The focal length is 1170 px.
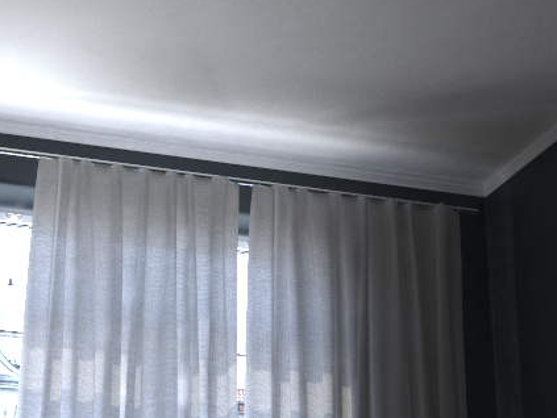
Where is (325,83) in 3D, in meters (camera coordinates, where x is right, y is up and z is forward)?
(0.17, 0.48, 4.62)

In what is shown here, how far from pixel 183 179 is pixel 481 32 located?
4.24 feet

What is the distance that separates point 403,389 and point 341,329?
0.34 metres

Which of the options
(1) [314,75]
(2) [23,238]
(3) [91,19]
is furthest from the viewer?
(2) [23,238]

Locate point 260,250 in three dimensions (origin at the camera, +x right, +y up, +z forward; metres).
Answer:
(-0.08, -0.17, 4.81)

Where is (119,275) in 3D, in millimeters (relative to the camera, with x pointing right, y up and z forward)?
(-617, -255, 4510)

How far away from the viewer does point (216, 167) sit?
5088 mm

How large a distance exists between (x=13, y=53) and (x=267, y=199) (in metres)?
1.22

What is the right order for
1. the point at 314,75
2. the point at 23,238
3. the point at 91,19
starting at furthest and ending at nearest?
the point at 23,238
the point at 314,75
the point at 91,19

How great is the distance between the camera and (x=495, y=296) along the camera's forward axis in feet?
17.2

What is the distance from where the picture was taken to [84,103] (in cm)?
471

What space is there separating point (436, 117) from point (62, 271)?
163 cm

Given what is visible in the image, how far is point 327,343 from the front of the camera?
4746 mm

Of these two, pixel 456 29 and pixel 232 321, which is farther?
pixel 232 321

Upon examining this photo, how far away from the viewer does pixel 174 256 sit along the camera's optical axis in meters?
4.61

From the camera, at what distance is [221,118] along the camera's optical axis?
191 inches

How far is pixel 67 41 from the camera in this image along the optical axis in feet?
14.1

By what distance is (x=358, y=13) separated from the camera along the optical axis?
4.19m

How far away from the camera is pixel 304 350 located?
183 inches

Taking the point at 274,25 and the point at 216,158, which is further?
the point at 216,158

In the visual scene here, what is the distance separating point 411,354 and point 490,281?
0.67 m

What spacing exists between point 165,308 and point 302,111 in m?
0.98

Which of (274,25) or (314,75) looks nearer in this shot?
(274,25)
